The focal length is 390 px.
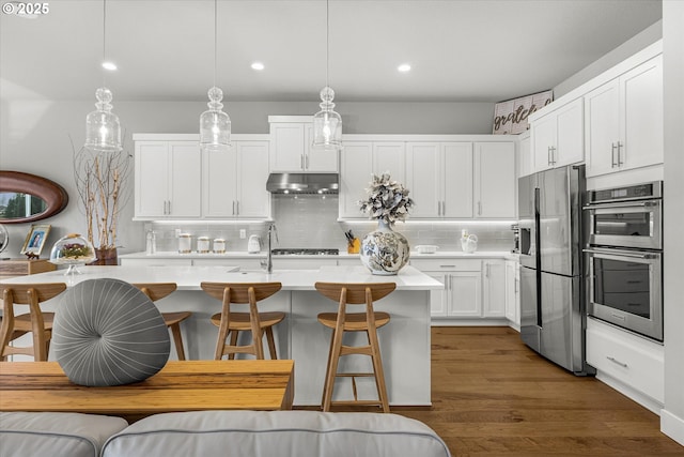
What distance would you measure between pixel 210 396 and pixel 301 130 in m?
4.30

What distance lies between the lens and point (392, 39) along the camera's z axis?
3.59 meters

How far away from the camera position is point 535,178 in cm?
373

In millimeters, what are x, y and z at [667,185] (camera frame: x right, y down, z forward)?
(1875, -246, 2254)

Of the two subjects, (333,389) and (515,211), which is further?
(515,211)

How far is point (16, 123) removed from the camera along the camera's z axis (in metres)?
5.25

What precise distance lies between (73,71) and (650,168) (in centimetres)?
551

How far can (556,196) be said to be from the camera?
3389 millimetres

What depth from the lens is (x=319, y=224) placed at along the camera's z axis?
5.36m

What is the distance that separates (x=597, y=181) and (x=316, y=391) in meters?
2.68

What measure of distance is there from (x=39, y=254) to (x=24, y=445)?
18.5 feet

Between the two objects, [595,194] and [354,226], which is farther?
[354,226]

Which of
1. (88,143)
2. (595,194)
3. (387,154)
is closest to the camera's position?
(88,143)

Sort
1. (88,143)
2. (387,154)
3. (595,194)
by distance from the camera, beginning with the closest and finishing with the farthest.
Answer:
(88,143) → (595,194) → (387,154)

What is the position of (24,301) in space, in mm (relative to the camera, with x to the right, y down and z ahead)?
(-1847, 422, 2273)

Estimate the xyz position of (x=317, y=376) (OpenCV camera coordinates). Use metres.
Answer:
(-0.16, 0.99, 2.62)

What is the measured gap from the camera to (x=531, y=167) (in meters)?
4.04

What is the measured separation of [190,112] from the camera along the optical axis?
5.35m

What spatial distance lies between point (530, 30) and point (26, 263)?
6.01m

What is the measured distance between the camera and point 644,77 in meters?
2.62

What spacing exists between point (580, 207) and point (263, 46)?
10.4 feet

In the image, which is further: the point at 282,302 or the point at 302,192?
the point at 302,192

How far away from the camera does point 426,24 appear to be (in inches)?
132
